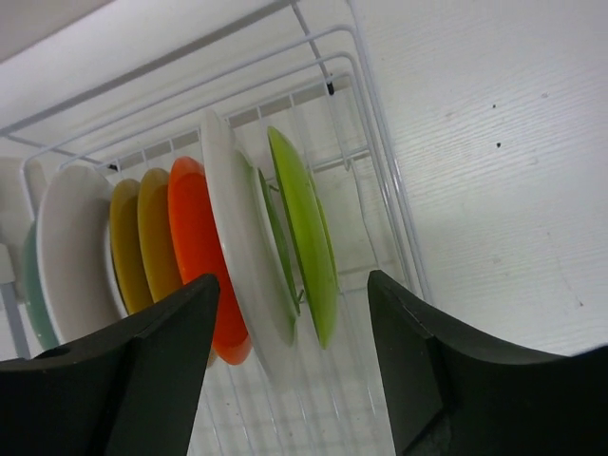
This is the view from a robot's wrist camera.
> If the green plate at column 305, row 220 stays put, which way does the orange plate at column 197, row 246 go to reach it, right or left?
Options: right | left
right
> Is advancing the gripper 9.5cm too little to take its fingertips up to the orange plate at column 197, row 246?
Options: Yes | No
No
